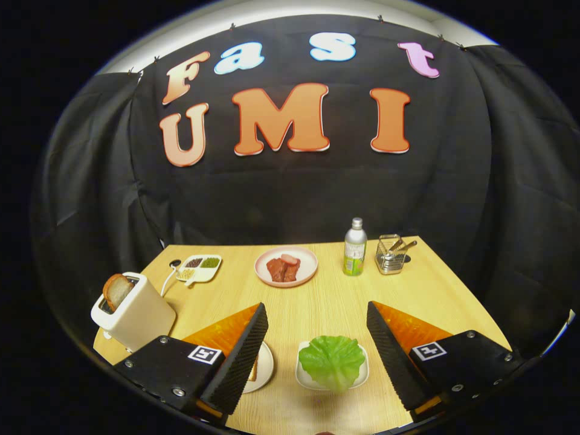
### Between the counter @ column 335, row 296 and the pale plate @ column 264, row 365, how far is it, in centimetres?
About 29.0 centimetres

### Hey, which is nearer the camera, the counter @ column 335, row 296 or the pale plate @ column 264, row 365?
The pale plate

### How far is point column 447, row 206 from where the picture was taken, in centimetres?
About 66.1 centimetres

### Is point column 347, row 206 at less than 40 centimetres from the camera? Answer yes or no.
No

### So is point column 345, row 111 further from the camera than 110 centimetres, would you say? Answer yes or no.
No

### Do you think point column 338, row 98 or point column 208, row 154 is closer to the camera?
Point column 338, row 98

